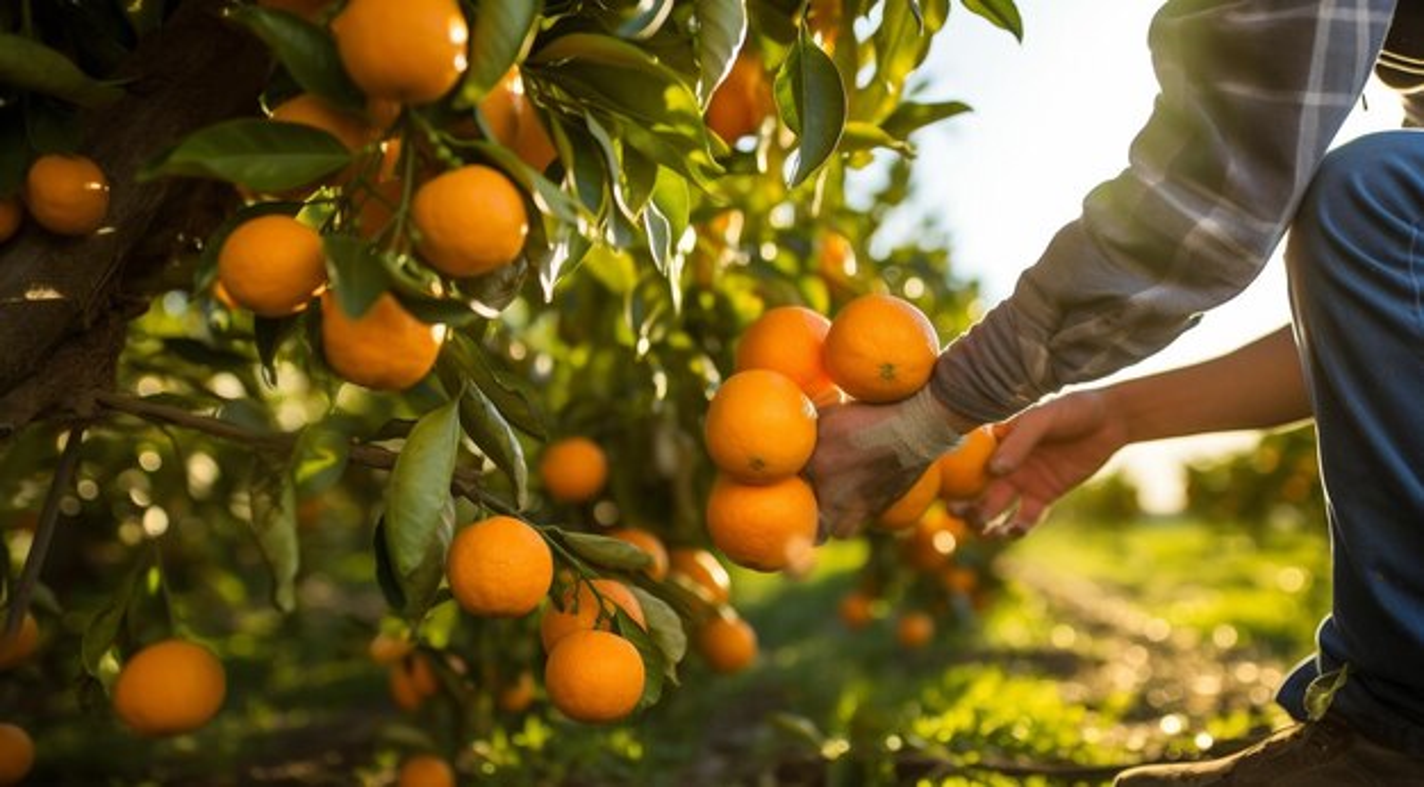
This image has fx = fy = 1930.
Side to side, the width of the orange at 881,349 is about 74 mm.
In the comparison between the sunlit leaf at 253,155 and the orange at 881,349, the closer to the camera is the sunlit leaf.
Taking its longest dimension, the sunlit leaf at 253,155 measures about 114 mm.
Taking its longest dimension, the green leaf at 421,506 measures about 123 mm.
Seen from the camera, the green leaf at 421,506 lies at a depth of 1124 mm.
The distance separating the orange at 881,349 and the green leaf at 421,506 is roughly 331 mm.
